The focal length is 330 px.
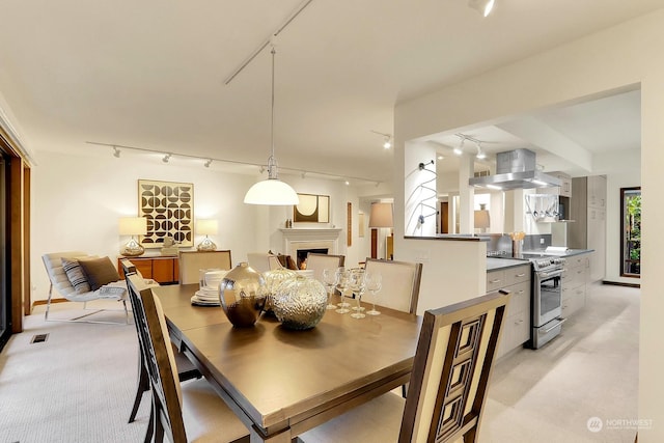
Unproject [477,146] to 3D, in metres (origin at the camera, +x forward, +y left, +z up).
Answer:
(3.97, -1.75, 0.90)

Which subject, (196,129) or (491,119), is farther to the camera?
(196,129)

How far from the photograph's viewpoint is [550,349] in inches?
130

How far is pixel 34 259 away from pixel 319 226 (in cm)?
516

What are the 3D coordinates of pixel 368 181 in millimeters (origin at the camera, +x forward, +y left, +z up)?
(8328, -926, 1017)

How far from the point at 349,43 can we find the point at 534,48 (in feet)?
3.88

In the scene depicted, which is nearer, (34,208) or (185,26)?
(185,26)

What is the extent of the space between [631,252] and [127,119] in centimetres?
904

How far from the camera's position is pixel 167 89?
9.30 ft

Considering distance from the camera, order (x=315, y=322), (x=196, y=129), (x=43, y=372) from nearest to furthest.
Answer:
1. (x=315, y=322)
2. (x=43, y=372)
3. (x=196, y=129)

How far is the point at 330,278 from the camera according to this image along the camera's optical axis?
1.88 meters

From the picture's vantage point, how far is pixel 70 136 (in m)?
4.28

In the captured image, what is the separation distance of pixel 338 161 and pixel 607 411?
4749 mm

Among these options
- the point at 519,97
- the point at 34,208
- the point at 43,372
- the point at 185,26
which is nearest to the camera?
the point at 185,26

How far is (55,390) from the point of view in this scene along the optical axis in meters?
2.46

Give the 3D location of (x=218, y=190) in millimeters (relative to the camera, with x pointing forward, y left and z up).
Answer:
(7035, 2413, 661)

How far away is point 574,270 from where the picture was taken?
428cm

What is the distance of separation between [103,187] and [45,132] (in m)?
1.78

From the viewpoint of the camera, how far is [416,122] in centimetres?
301

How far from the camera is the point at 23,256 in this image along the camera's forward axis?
4.03m

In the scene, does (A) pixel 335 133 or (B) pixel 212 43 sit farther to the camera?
(A) pixel 335 133

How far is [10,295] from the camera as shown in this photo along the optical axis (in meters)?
3.64

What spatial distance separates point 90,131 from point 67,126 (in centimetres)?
23
